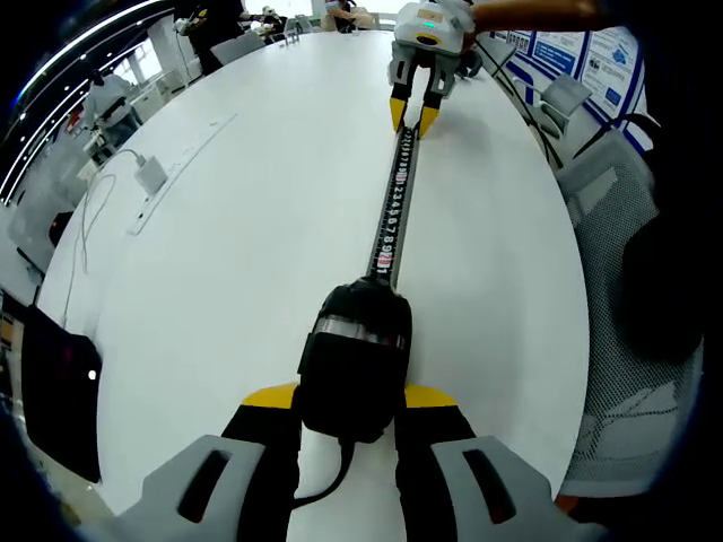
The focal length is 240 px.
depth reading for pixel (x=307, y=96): 37.4 cm.
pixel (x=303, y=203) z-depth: 24.1 cm.
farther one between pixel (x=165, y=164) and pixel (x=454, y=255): Pixel (x=165, y=164).
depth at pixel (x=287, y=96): 38.4 cm.
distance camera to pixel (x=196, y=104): 46.7 cm.
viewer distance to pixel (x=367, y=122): 31.0 cm.
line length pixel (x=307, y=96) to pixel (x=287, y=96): 5.2 cm.
